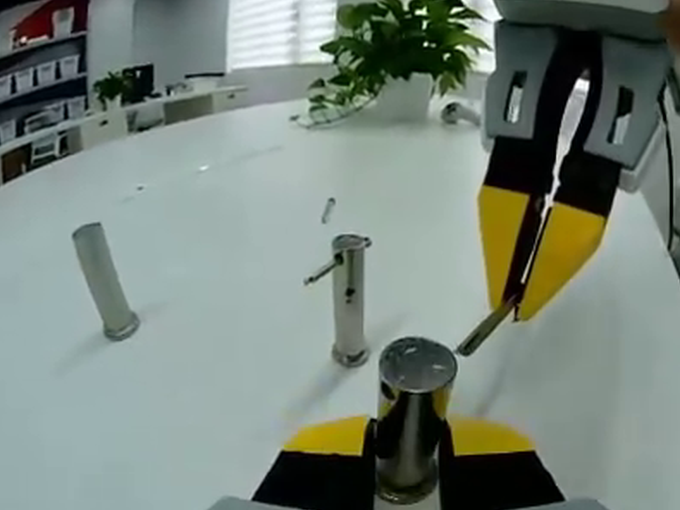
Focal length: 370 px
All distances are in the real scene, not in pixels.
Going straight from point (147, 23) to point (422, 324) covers 551 cm.
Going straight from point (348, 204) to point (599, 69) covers 27 cm.
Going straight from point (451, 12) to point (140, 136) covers 84 cm.
